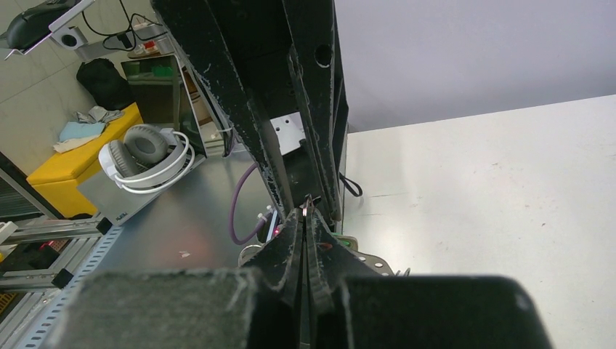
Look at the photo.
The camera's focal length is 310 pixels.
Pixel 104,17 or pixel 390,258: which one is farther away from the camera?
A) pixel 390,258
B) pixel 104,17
B
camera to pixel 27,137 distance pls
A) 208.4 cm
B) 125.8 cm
A
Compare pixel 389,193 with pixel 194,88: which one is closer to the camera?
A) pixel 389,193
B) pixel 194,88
A
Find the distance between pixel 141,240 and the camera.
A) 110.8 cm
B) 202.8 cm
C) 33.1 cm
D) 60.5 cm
D
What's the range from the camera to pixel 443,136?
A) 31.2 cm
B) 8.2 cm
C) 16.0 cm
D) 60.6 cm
D
